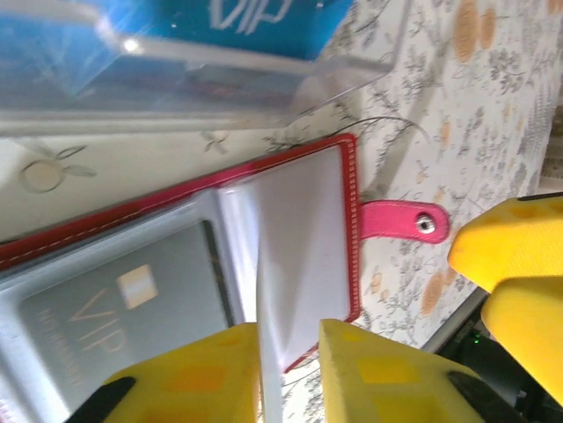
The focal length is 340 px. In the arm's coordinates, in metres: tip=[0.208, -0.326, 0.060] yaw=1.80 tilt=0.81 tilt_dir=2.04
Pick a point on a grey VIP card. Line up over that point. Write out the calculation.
Grey VIP card: pixel (155, 300)
Where the gripper would land: (219, 294)
Error right in the picture ≈ -0.022 m
Error up in the picture ≈ 0.007 m
Picture right, in the arm's axes = (cos(yaw), sin(yaw)) = (cos(1.80), sin(1.80)) = (-0.227, 0.974)
Picture up, in the arm's axes = (-sin(yaw), cos(yaw)) = (-0.974, -0.227)
Move = error right × picture right + error up × picture up = -0.022 × (-0.227, 0.974) + 0.007 × (-0.974, -0.227) = (-0.002, -0.023) m
Goal = tip + move = (0.208, -0.326) + (-0.002, -0.023) = (0.206, -0.349) m
Distance to move = √((-0.002)² + (-0.023)²) = 0.023 m
Lined up to begin with (within 0.02 m)? 0.023 ≥ 0.02, so no
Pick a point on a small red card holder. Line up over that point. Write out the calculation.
Small red card holder: pixel (423, 222)
Where the gripper would land: (219, 294)
Error right in the picture ≈ 0.107 m
Error up in the picture ≈ 0.005 m
Picture right, in the arm's axes = (cos(yaw), sin(yaw)) = (cos(1.80), sin(1.80)) = (-0.227, 0.974)
Picture up, in the arm's axes = (-sin(yaw), cos(yaw)) = (-0.974, -0.227)
Move = error right × picture right + error up × picture up = 0.107 × (-0.227, 0.974) + 0.005 × (-0.974, -0.227) = (-0.029, 0.103) m
Goal = tip + move = (0.208, -0.326) + (-0.029, 0.103) = (0.179, -0.223) m
Distance to move = √((-0.029)² + 0.103²) = 0.107 m
Lined up to begin with (within 0.02 m)? 0.107 ≥ 0.02, so no
